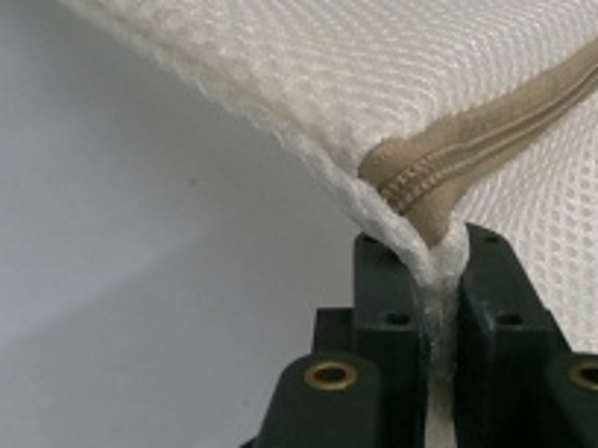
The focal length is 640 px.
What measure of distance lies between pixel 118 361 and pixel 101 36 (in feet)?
0.29

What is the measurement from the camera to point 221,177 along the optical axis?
15.8 cm

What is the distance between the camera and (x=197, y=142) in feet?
0.53

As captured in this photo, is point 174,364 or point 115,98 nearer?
point 174,364

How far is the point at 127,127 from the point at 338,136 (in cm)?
7.7

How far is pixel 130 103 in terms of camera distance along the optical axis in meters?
0.16

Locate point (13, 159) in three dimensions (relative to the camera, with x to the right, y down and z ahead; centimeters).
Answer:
(-6.1, -1.4, 14.3)

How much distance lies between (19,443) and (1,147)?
0.06 metres

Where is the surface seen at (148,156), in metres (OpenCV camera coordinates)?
(-0.035, -0.016, 0.155)

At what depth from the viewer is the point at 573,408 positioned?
6.1cm

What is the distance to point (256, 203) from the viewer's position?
0.515 ft

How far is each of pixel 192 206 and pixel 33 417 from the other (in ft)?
0.18

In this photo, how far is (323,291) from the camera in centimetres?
15.0

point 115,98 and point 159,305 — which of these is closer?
point 159,305

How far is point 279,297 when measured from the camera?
0.473ft

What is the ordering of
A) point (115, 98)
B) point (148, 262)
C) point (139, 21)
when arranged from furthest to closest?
1. point (115, 98)
2. point (148, 262)
3. point (139, 21)

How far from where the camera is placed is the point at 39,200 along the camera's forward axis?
0.458 ft

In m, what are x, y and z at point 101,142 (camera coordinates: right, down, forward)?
(-0.045, -0.019, 0.153)

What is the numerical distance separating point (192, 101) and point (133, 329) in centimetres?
6.6

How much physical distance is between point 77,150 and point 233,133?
0.04 m

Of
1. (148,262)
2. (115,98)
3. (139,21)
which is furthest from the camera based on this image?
(115,98)

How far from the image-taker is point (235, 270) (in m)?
0.14

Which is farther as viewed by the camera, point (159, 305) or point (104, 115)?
point (104, 115)
